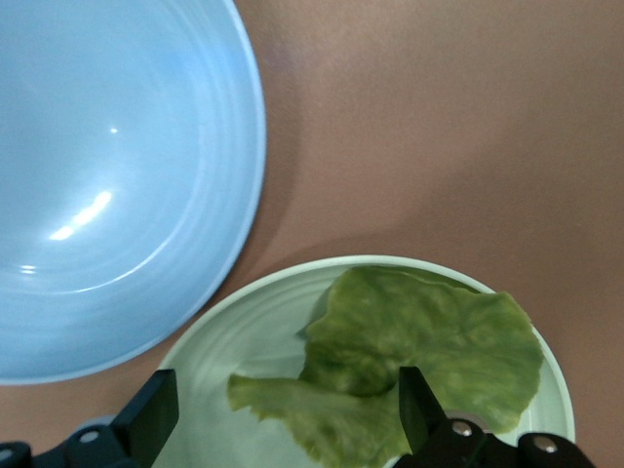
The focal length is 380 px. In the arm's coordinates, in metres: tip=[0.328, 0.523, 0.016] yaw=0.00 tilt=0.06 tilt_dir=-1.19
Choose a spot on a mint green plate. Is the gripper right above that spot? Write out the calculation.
Mint green plate: pixel (246, 335)
Spot straight below the gripper: (289, 361)
Error right in the image ≈ -0.019 m
Error up in the image ≈ 0.014 m
Image right, in the arm's axes = (cos(yaw), sin(yaw)) = (cos(0.00), sin(0.00)) = (1.000, 0.000)
Image up, in the arm's axes = (-sin(yaw), cos(yaw)) = (0.000, 1.000)
Move = error right × image right + error up × image up = -0.019 × (1.000, 0.000) + 0.014 × (0.000, 1.000) = (-0.019, 0.014) m
New position = tip + move = (0.328, 0.523) + (-0.019, 0.014) = (0.309, 0.537) m
Distance to move = √((-0.019)² + 0.014²) = 0.024 m
Lined up (within 0.02 m)? 0.024 ≥ 0.02, so no
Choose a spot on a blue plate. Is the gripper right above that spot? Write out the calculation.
Blue plate: pixel (133, 129)
Spot straight below the gripper: (289, 361)
Error right in the image ≈ -0.063 m
Error up in the image ≈ 0.105 m
Image right, in the arm's axes = (cos(yaw), sin(yaw)) = (cos(0.00), sin(0.00)) = (1.000, 0.000)
Image up, in the arm's axes = (-sin(yaw), cos(yaw)) = (0.000, 1.000)
Move = error right × image right + error up × image up = -0.063 × (1.000, 0.000) + 0.105 × (0.000, 1.000) = (-0.063, 0.105) m
New position = tip + move = (0.328, 0.523) + (-0.063, 0.105) = (0.265, 0.628) m
Distance to move = √((-0.063)² + 0.105²) = 0.122 m
Lined up (within 0.02 m)? 0.122 ≥ 0.02, so no
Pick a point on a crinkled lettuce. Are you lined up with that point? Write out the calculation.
Crinkled lettuce: pixel (391, 317)
Spot straight below the gripper: (289, 361)
Error right in the image ≈ 0.045 m
Error up in the image ≈ 0.023 m
Image right, in the arm's axes = (cos(yaw), sin(yaw)) = (cos(0.00), sin(0.00)) = (1.000, 0.000)
Image up, in the arm's axes = (-sin(yaw), cos(yaw)) = (0.000, 1.000)
Move = error right × image right + error up × image up = 0.045 × (1.000, 0.000) + 0.023 × (0.000, 1.000) = (0.045, 0.023) m
New position = tip + move = (0.328, 0.523) + (0.045, 0.023) = (0.373, 0.546) m
Distance to move = √(0.045² + 0.023²) = 0.051 m
Lined up (within 0.02 m)? 0.051 ≥ 0.02, so no
